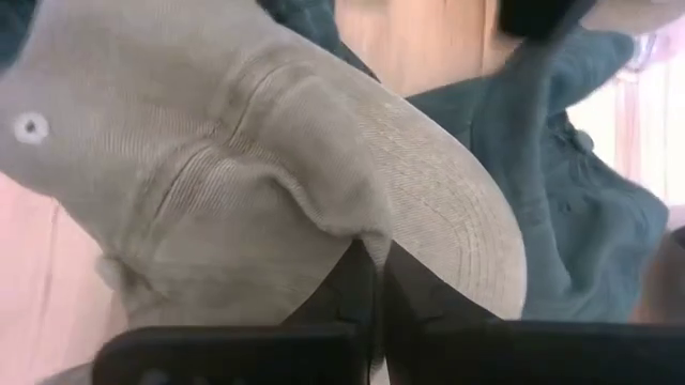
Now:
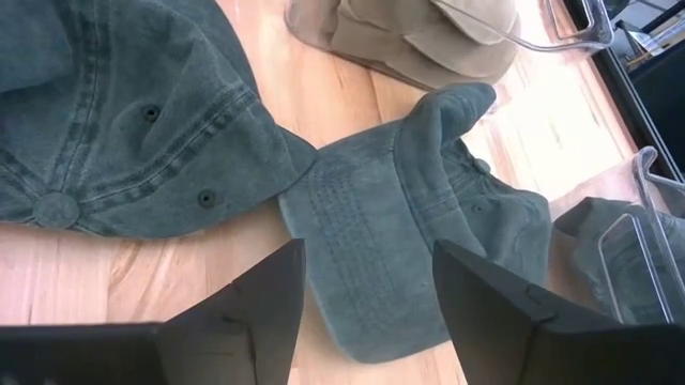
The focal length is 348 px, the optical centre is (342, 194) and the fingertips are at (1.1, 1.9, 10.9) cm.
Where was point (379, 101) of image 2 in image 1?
[486, 27]
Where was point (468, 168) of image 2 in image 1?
[563, 143]
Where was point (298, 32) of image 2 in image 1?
out of view
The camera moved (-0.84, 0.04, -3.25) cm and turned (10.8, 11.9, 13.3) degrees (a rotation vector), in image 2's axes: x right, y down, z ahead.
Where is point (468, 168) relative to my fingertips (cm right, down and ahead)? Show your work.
Match in image 1: (563, 143)
Lens distortion: small
Without the rotation = (563, 143) rotated by (-10.8, -11.9, -13.3) degrees = (461, 174)
Parallax in x = 461 - 468 = -7 px, too small to triangulate
Depth: about 26.9 cm
Right of the camera = (x - centre x) * depth / focal length = (468 - 342) * 26.9 / 348 = 9.7 cm
Down from the camera = (y - centre y) * depth / focal length = (168 - 194) * 26.9 / 348 = -2.0 cm
Offset = (right, down, depth) - fingertips = (9.7, -2.0, 26.9) - (1.1, 1.9, 10.9) = (8.6, -3.9, 16.0) cm
If I closed now, would that point be between the fingertips? no
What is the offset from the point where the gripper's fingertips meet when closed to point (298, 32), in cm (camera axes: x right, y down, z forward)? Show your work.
Match in image 1: out of view, so can't triangulate
Depth: about 29.4 cm
Right of the camera = (x - centre x) * depth / focal length = (298 - 342) * 29.4 / 348 = -3.7 cm
Down from the camera = (y - centre y) * depth / focal length = (32 - 194) * 29.4 / 348 = -13.7 cm
Offset = (right, down, depth) - fingertips = (-3.7, -13.7, 29.4) - (1.1, 1.9, 10.9) = (-4.8, -15.6, 18.5) cm
If I closed now, would that point be between the fingertips? no
